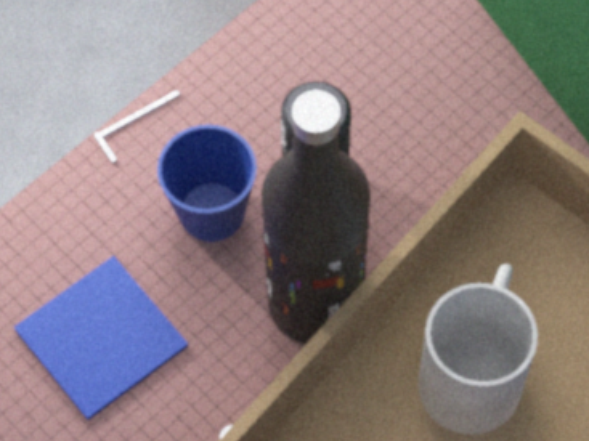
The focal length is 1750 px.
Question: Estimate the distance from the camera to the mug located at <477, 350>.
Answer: Somewhere near 4.5 ft.

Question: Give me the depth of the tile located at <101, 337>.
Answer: About 4.5 ft.

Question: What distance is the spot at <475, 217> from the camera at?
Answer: It's roughly 4.6 ft from the lens.

